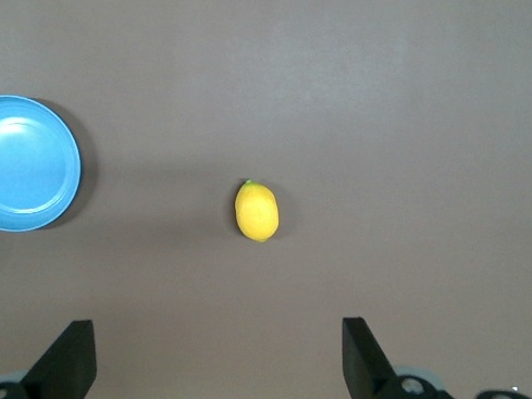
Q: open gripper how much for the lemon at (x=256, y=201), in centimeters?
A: 5.8 cm
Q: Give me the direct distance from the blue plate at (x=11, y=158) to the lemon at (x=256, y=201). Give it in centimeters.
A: 36.7 cm
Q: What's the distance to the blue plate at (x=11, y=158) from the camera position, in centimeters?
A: 61.5 cm
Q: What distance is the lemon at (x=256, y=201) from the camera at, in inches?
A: 22.5 in
